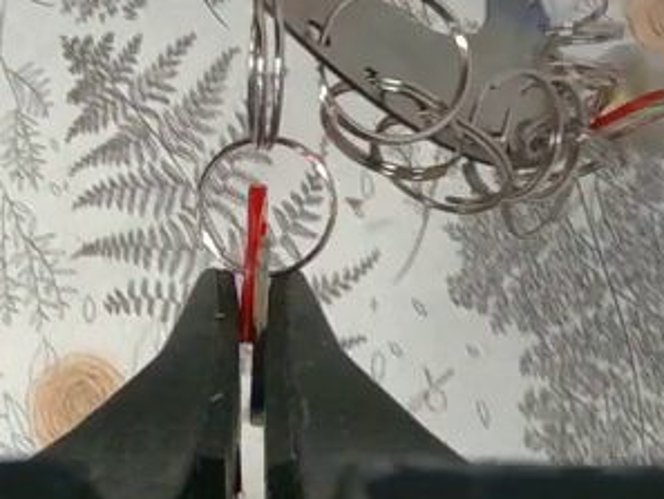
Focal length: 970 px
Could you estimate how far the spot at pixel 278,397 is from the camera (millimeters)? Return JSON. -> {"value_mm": 96}
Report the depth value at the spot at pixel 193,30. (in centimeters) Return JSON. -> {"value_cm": 34.3}
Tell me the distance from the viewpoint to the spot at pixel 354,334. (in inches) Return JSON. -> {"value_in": 12.7}
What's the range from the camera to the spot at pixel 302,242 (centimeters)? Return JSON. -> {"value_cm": 32.8}
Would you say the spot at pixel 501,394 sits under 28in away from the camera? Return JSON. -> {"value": true}
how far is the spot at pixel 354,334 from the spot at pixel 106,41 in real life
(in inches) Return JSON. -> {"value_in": 5.6}
